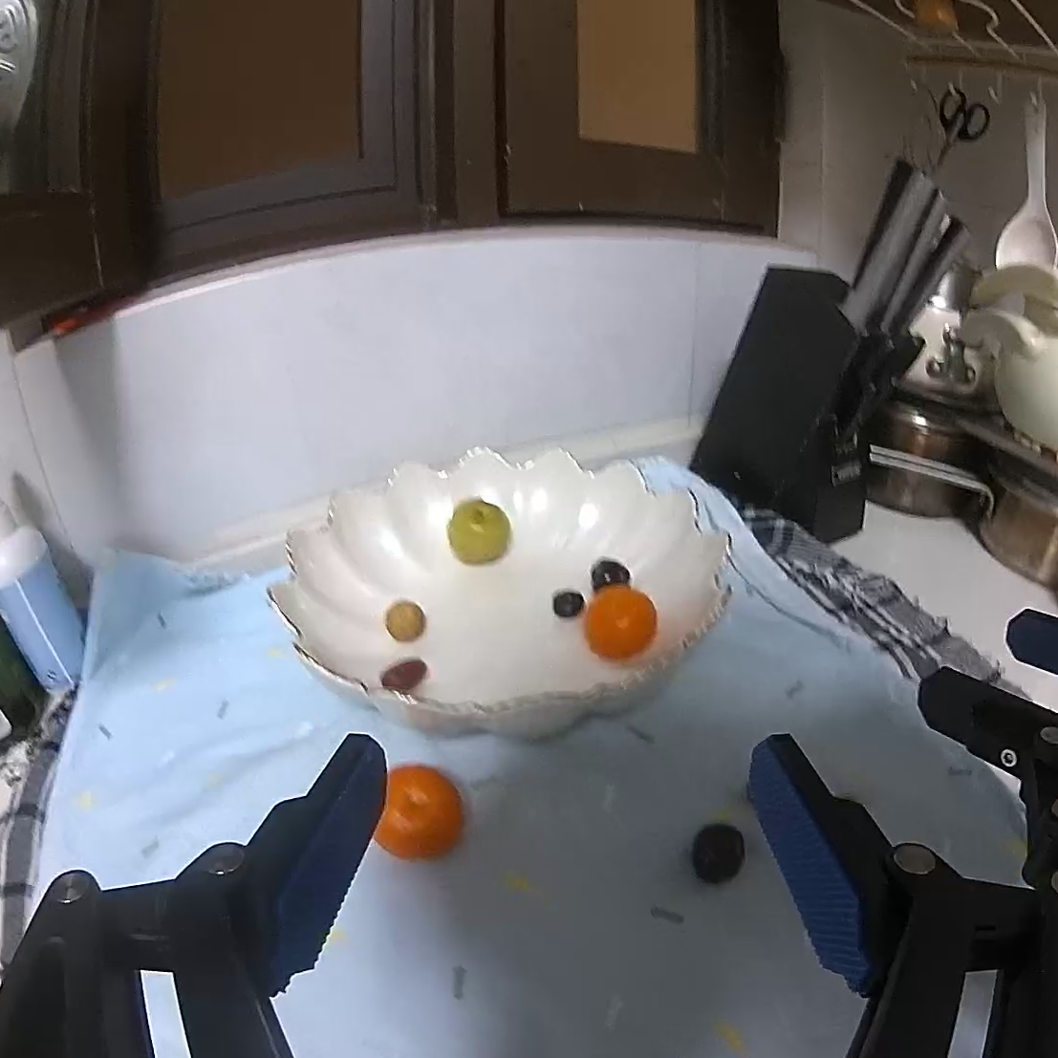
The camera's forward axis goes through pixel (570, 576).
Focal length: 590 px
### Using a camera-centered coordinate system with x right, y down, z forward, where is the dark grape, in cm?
(6.6, 11.9, 23.7)

